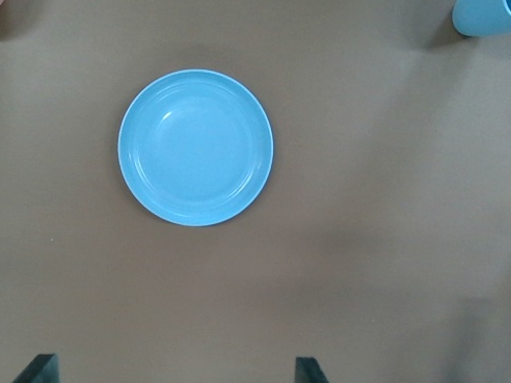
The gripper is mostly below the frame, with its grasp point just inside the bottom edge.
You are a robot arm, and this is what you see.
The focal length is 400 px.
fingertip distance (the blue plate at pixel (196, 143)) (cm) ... 40.1
